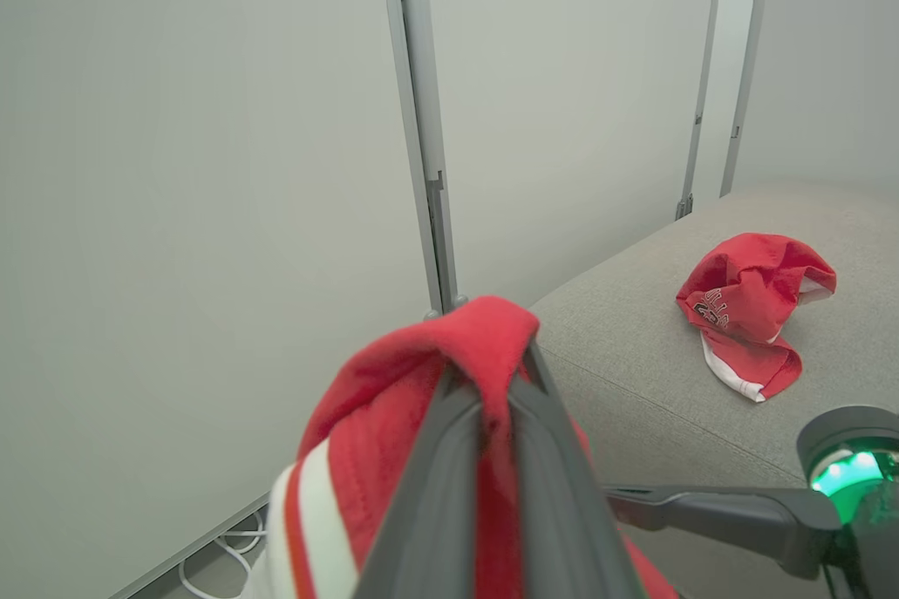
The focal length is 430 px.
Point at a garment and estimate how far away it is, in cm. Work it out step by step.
Position in the image: (763, 273)
Endpoints: (713, 371), (800, 241)
Apparent size = √((800 − 713)² + (371 − 241)²) = 156 px
True size ≈ 16.6 cm
Distance from the camera = focal length × true size / apparent size = 430 × 16.6 / 156 = 45.8 cm
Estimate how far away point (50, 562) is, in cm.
48.4
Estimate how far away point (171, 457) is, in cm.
56.2
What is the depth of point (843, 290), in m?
0.569
